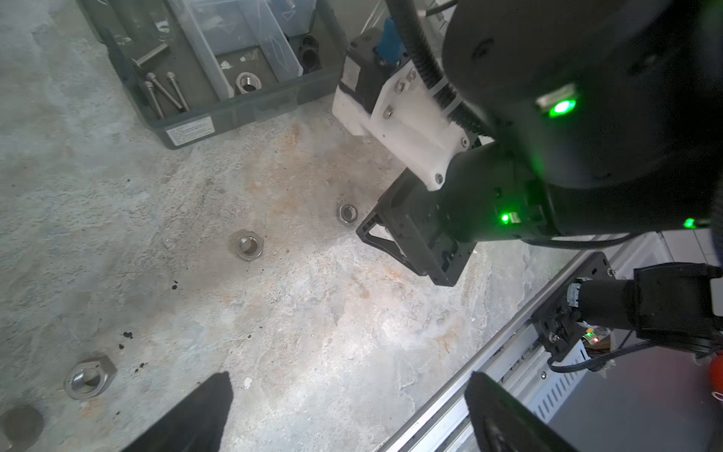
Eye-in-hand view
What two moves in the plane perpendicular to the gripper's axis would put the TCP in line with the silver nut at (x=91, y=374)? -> left: 7.7 inches, down: 3.3 inches
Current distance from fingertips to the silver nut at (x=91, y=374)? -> about 8.9 inches
